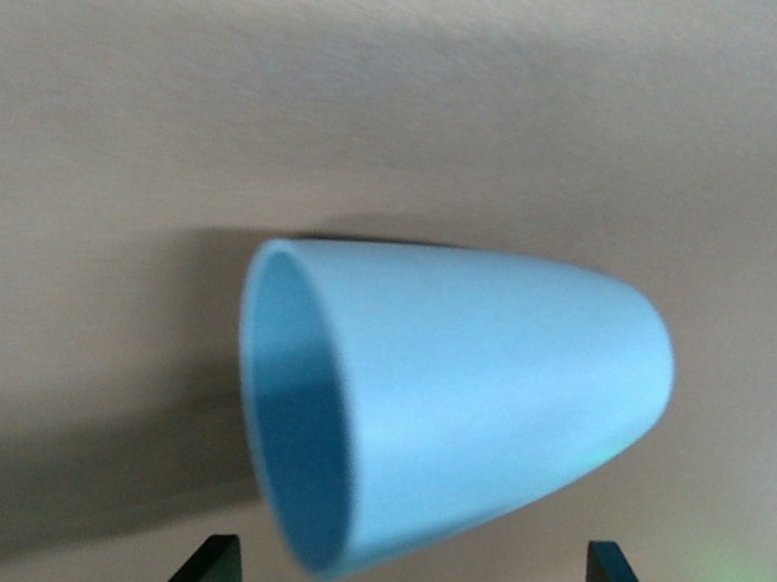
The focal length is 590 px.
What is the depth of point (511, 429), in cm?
11.8
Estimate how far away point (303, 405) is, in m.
0.155
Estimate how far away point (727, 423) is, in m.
0.283
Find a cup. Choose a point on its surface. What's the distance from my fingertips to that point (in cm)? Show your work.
Where the fingertips would meet: at (414, 574), depth ≈ 16.4 cm
Cup: at (462, 397), depth ≈ 11.0 cm
Ahead = object depth - fingertip depth = 11.0 - 16.4 = -5.4 cm
Right of the fingertips ≈ 1.2 cm
Down from the fingertips ≈ -5.4 cm
Straight-line distance = sqrt(ahead^2 + right^2 + down^2) = sqrt((-5.4)^2 + 1.2^2 + (-5.4)^2) = 7.7 cm
